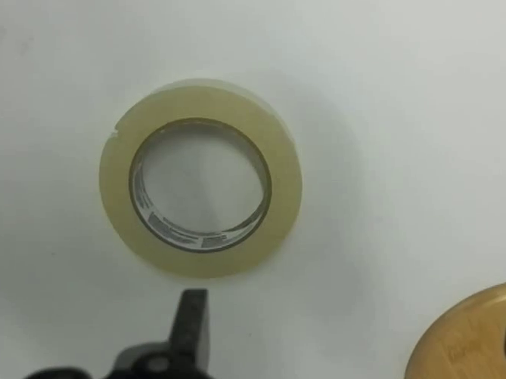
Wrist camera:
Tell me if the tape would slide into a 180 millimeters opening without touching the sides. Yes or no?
yes
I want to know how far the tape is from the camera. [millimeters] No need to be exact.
around 316 millimeters
